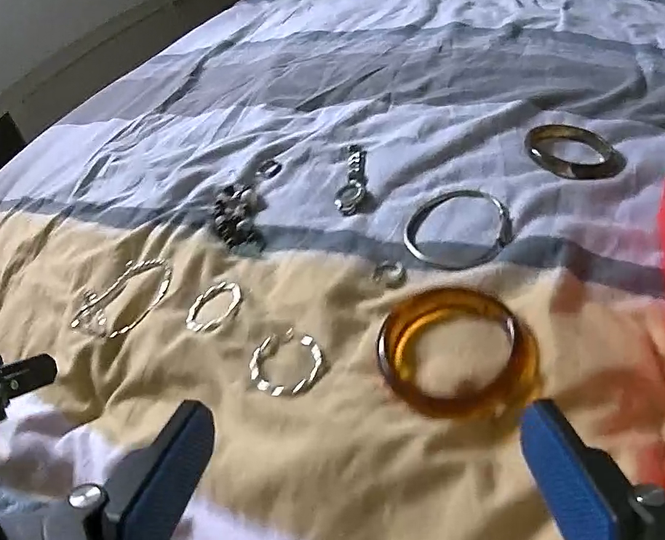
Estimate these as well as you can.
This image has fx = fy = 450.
The image puts the spot at pixel (x=182, y=287) at a depth of 0.31 m.
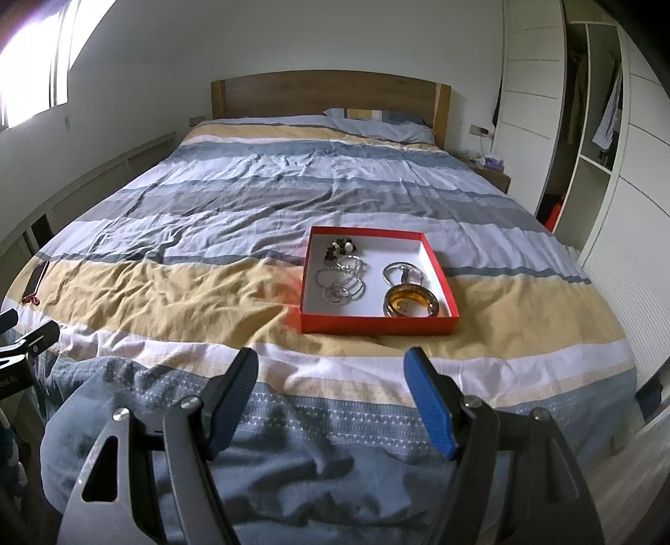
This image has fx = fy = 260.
The image puts the spot at pixel (x=478, y=139) at a depth of 1.67 m.
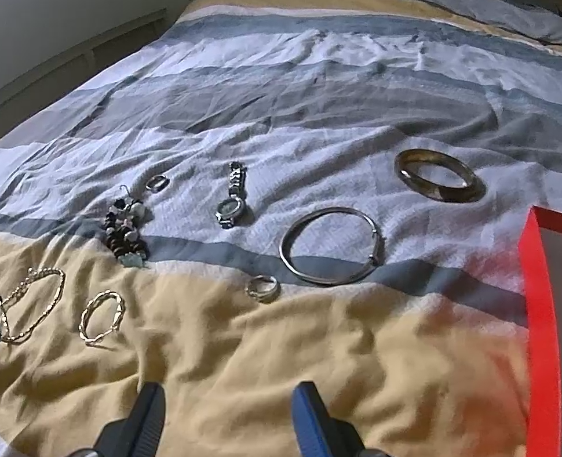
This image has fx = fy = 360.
The image puts the spot at pixel (x=229, y=234) at a depth of 0.26 m.
